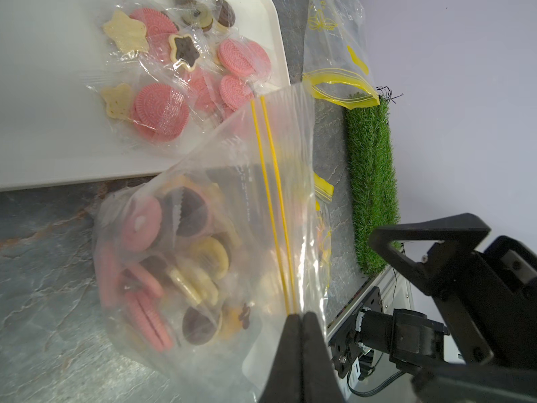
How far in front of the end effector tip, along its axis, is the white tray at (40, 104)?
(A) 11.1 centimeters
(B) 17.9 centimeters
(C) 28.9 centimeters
A
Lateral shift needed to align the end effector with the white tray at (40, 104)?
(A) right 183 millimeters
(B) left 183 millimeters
B
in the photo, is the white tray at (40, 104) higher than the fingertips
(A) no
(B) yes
B
